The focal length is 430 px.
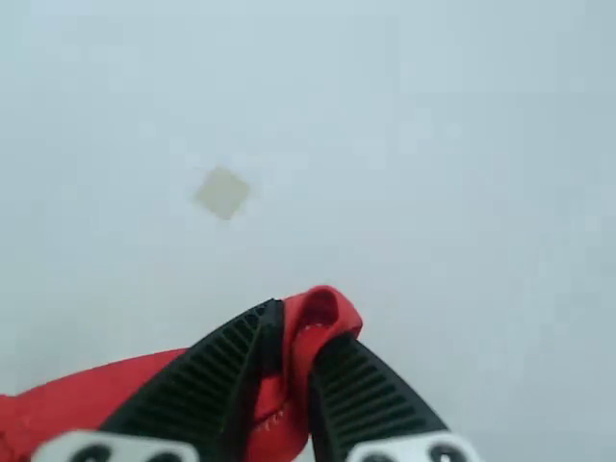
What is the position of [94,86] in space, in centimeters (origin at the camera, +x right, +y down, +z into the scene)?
(-27.2, -17.8, 53.3)

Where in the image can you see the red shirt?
(323, 314)

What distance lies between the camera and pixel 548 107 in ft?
2.032

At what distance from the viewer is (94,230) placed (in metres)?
0.551

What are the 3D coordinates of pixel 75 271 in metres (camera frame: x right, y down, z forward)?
(-0.306, 0.051, 0.552)

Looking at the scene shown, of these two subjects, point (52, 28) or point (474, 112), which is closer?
point (52, 28)

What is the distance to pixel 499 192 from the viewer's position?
63.6 cm

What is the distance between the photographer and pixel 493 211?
63.7 centimetres

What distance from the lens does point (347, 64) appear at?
57.6cm

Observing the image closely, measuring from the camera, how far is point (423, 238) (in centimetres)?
62.6

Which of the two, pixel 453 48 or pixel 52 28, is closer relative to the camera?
pixel 52 28

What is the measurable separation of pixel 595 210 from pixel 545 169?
0.347 feet

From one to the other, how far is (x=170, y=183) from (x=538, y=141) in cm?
51.7

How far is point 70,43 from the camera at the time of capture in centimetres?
52.2

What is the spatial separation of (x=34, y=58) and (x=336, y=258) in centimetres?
45.0

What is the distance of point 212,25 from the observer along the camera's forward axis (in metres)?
0.544

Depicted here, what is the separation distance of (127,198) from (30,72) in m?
0.183
